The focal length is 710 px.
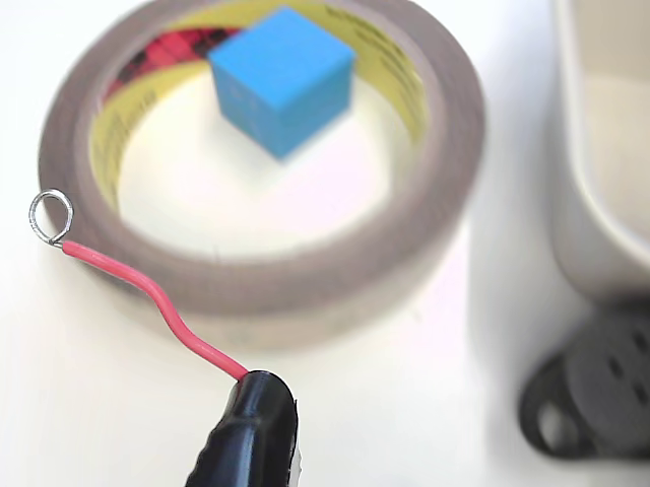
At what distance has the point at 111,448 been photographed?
28.6 cm

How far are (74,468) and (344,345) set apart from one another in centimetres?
13.9

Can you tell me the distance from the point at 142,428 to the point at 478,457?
148mm

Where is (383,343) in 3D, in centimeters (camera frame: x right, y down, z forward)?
(1.7, 4.3, 30.8)

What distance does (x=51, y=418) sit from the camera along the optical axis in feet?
0.95

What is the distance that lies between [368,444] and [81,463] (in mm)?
130

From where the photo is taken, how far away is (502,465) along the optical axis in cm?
28.4

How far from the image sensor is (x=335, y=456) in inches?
11.27

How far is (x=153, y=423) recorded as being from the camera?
291 millimetres

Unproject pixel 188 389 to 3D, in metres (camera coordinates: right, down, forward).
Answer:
(-0.069, 0.063, 0.298)

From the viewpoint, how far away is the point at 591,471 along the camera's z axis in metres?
0.28

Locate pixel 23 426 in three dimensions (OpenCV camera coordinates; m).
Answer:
(-0.152, 0.086, 0.288)

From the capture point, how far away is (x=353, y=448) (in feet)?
0.94

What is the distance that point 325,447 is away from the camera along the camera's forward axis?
28.8 cm

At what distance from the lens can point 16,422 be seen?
0.29 metres
